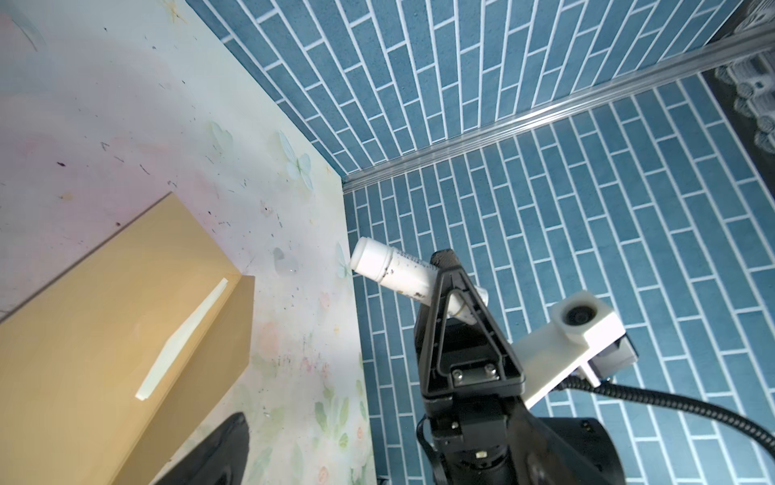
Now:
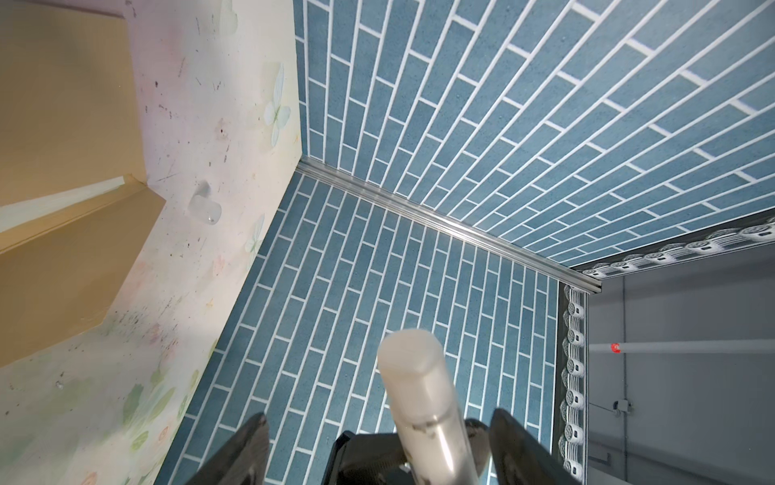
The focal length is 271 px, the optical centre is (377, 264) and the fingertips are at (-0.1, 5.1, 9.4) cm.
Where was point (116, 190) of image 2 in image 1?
[226, 288]
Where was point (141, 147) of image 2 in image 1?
[224, 255]
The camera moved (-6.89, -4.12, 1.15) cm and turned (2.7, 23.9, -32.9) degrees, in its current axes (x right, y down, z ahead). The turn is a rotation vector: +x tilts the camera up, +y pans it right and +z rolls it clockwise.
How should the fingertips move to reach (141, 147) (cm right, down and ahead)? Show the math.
Same point in image 1: (224, 255)
Lens distortion: small
With the camera's turn undone = (224, 255) rotated by (-2.7, -23.9, 32.9) degrees = (70, 111)
Shift in x = 70 - 141 = -71 px
Pixels from centre = 70 - 377 = -307 px
Depth = (focal length * move right - pixels from centre * move ahead) / shift = (271 * (-6.89) - (-307) * 1.15) / (-71) = (-1867.19 - (-353.05)) / (-71) = -1514.14 / (-71) = 21.3 cm
Right of the camera ~ -18.5 cm
Down from the camera ~ -8.7 cm
From the fingertips = (right, down, depth) - fingertips = (-18.5, -8.7, 21.3) - (-0.1, 5.1, 9.4) = (-18.4, -13.8, 11.9) cm
Between the fingers? no
